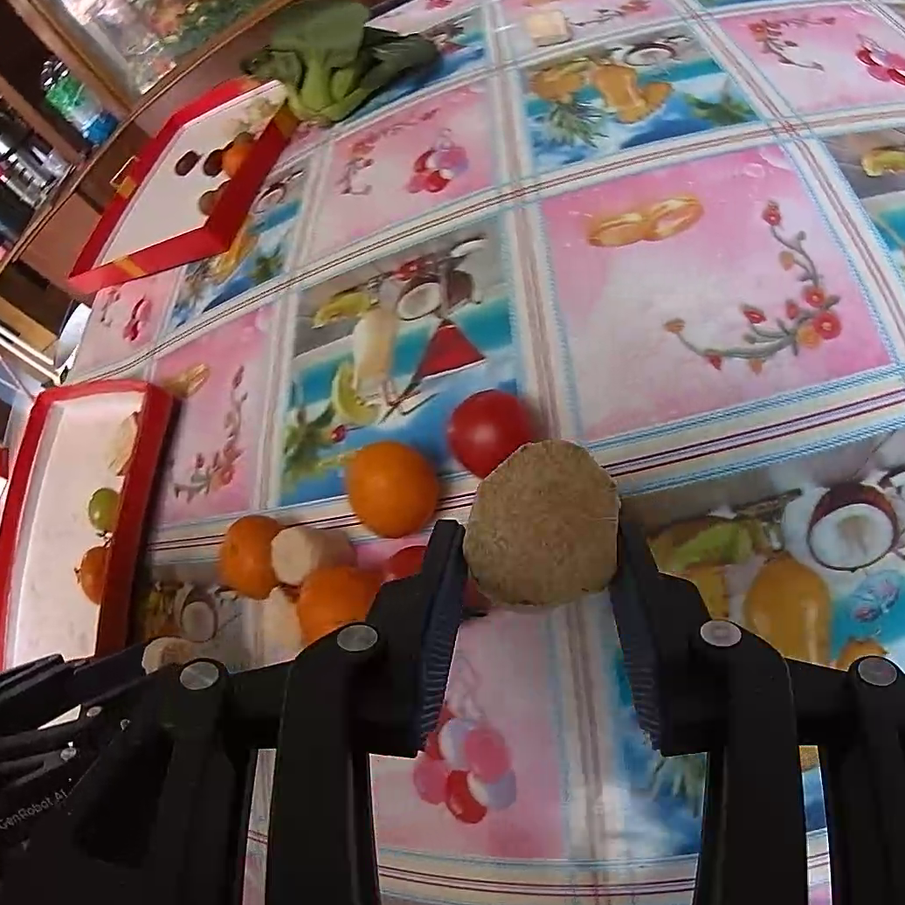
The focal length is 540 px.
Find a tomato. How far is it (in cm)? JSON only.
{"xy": [492, 424], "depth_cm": 18.1}
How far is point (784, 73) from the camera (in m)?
0.248
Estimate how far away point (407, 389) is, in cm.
23.2
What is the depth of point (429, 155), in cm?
30.4
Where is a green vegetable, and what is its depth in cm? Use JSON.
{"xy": [332, 61], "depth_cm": 32.7}
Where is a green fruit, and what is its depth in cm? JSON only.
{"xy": [104, 507], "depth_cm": 24.3}
